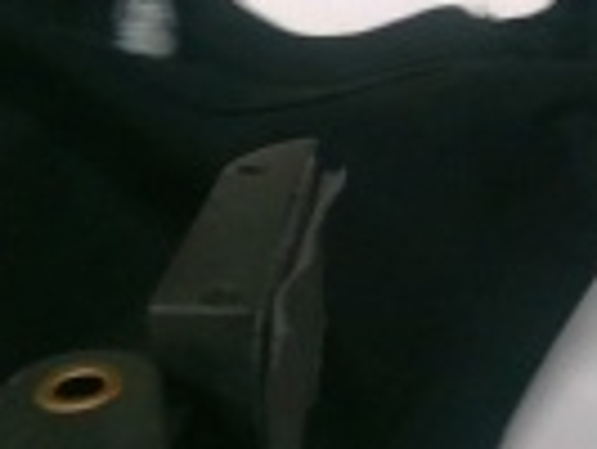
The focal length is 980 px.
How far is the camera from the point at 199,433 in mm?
74

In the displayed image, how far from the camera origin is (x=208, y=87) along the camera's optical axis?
0.712 ft

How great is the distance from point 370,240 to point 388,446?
4.1 cm

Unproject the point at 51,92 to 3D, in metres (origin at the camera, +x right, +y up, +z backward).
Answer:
(-0.051, 0.028, -0.213)

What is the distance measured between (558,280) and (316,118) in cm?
6.1

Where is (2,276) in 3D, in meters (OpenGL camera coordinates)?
(-0.053, -0.009, -0.188)

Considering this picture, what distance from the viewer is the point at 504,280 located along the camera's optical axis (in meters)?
0.183

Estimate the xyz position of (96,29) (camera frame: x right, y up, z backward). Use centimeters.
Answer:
(-4.6, 4.6, -23.1)

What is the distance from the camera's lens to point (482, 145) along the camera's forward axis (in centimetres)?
19.6

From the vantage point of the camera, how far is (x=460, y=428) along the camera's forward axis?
0.169m

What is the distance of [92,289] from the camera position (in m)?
0.187

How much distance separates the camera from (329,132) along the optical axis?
0.204 meters

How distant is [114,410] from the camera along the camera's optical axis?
6.9 cm

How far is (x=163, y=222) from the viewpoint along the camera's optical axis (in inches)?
7.68
